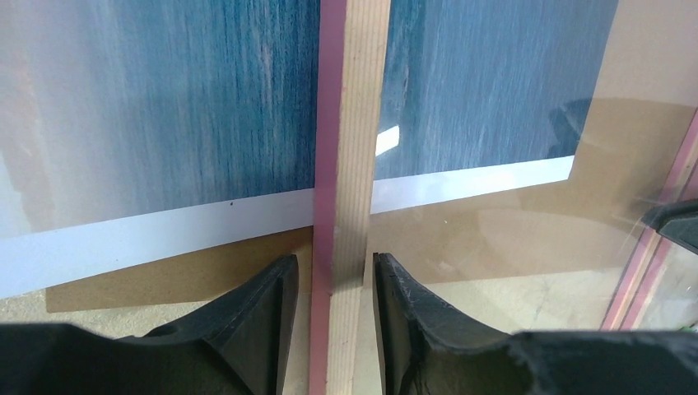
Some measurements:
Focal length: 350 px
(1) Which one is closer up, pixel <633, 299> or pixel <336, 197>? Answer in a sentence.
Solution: Pixel <336, 197> sits closer.
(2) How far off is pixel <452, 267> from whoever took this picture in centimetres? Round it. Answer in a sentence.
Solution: It's roughly 21cm from the lens.
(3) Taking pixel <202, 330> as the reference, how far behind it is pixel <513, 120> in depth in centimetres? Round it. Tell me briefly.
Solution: Roughly 11cm.
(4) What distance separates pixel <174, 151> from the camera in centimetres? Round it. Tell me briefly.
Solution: Roughly 12cm from the viewpoint.
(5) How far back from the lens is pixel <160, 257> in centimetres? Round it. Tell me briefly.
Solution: Approximately 13cm.
